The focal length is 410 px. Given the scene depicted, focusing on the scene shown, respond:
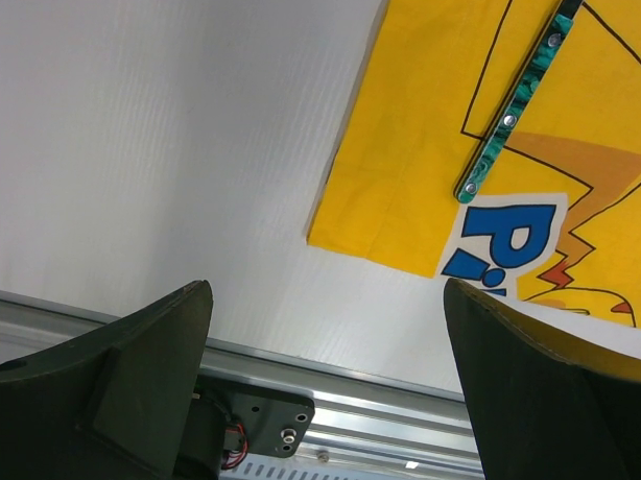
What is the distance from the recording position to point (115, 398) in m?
0.084

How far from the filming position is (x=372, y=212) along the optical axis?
0.271 metres

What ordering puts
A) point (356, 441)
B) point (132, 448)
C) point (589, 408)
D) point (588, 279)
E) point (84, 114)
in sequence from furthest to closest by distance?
point (356, 441)
point (588, 279)
point (84, 114)
point (132, 448)
point (589, 408)

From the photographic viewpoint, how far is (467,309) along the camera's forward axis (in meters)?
0.123

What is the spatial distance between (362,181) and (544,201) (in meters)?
0.128

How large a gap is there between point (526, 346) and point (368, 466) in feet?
1.191

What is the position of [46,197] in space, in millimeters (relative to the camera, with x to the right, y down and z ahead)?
(-171, -26, 253)

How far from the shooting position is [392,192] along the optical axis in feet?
0.871

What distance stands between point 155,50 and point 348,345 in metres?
0.243

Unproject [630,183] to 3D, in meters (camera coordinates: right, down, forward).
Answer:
(0.212, -0.039, 0.274)

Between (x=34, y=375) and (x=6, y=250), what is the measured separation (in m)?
0.259

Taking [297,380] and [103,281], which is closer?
[103,281]

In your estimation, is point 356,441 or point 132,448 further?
point 356,441

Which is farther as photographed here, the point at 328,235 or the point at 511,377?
the point at 328,235

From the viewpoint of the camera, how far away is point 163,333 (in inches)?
4.23

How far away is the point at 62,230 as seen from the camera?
0.263m

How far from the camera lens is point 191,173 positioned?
252 mm

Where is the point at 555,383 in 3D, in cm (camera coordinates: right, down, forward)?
(4.4, 2.7, 7.5)

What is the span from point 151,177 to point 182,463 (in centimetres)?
19.1

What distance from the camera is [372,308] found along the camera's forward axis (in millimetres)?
310

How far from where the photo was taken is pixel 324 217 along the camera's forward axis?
27.0 cm

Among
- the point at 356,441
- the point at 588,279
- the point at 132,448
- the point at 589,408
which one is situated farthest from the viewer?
the point at 356,441

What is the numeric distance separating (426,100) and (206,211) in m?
0.153
